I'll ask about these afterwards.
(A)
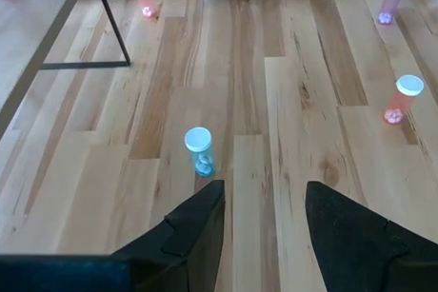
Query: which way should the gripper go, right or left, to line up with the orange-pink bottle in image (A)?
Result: right
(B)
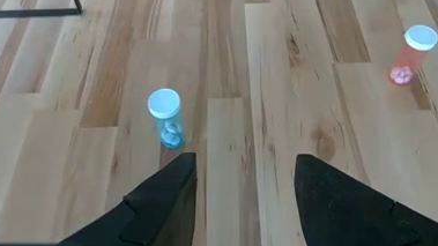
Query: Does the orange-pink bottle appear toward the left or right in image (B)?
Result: right
